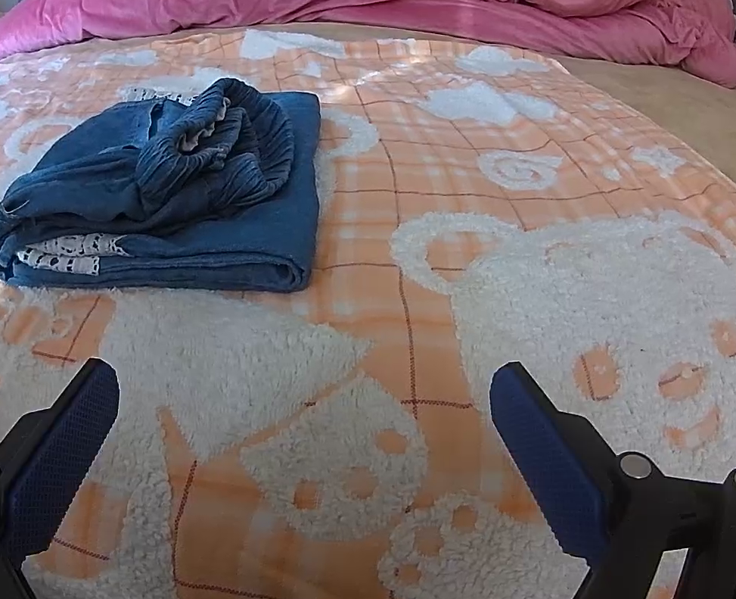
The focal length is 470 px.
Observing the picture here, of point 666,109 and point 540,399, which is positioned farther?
point 666,109

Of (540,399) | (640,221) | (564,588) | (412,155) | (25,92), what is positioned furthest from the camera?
(25,92)

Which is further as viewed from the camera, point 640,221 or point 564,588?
point 640,221

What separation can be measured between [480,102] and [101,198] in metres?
0.365

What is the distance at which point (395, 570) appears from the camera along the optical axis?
137mm

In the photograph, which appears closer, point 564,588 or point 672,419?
point 564,588

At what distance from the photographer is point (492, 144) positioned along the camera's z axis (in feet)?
1.189

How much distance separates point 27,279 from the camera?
0.674ft

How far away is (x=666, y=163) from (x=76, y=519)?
0.482 meters

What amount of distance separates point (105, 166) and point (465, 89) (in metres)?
0.373

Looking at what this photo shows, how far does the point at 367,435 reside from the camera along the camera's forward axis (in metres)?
0.165

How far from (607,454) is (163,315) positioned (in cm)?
19.0

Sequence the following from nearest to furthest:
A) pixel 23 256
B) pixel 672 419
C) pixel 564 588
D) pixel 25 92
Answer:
pixel 564 588
pixel 672 419
pixel 23 256
pixel 25 92

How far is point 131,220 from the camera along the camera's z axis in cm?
20.8

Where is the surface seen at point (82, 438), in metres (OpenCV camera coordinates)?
(-0.060, 0.032, 0.083)

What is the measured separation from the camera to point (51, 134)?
36.5 centimetres

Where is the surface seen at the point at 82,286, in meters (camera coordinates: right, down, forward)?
(-0.148, -0.003, 0.210)

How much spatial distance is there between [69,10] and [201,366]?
0.987 m

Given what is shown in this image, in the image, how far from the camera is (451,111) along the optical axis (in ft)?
1.343

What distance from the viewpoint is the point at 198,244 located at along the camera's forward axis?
20.9 centimetres

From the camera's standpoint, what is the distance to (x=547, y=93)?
46.5cm

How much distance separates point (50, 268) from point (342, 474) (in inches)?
7.21

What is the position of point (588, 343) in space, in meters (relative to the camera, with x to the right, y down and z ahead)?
(0.100, 0.022, 0.194)
